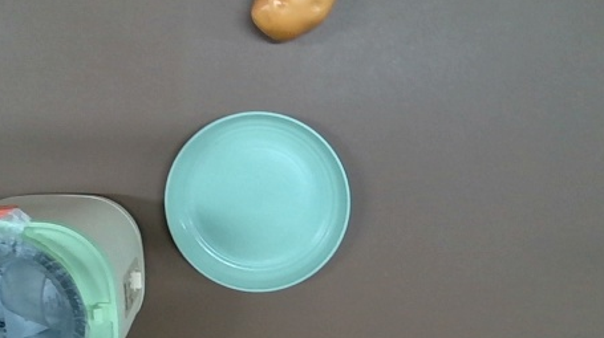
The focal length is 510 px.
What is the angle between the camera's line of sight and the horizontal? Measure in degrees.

80

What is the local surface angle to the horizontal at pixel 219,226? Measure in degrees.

2

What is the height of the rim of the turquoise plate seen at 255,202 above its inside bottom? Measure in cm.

1.7

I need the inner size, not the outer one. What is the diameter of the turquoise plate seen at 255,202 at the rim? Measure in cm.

18.6

